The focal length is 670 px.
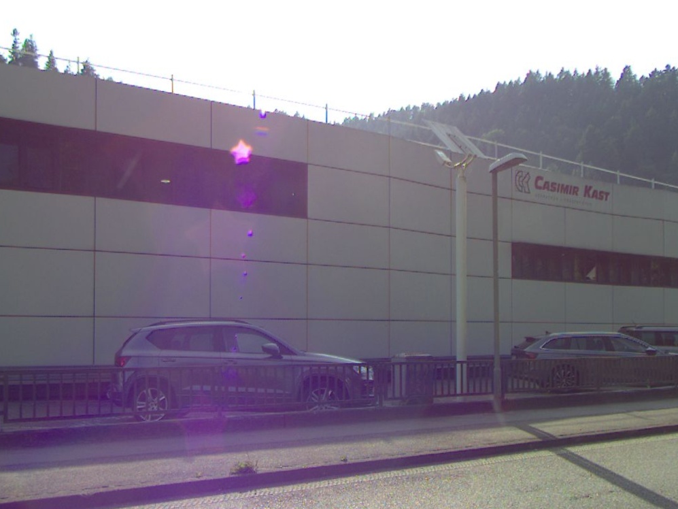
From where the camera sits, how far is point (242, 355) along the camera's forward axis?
9.97 metres

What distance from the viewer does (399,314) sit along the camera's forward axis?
20.7 m

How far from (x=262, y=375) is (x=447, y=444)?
11.5 ft

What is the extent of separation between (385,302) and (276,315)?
396cm

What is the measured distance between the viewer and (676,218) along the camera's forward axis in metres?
31.0

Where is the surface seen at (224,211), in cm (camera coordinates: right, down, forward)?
(-296, -107, 1702)

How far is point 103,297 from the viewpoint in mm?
14788

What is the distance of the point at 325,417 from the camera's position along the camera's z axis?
8.67m

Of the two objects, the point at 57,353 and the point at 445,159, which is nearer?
the point at 445,159

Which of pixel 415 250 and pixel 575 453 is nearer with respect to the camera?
pixel 575 453

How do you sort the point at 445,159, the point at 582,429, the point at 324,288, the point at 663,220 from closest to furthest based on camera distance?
the point at 582,429 → the point at 445,159 → the point at 324,288 → the point at 663,220

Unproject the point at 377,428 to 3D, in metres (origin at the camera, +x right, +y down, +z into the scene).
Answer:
(0.45, 2.00, 8.04)

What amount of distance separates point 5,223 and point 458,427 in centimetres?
1048

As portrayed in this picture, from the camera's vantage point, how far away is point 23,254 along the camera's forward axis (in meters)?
13.9

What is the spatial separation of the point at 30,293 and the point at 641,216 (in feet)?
80.5

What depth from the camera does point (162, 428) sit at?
23.8 ft

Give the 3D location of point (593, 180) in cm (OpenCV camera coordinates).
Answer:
(960, -264, 2789)

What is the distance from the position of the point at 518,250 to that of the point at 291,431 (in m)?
19.1

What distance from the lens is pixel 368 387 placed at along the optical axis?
30.9 ft

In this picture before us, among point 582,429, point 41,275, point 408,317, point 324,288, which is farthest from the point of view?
point 408,317

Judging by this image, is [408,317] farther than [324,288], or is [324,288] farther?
[408,317]

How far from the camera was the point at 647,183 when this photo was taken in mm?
29946

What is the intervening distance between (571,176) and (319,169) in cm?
1227
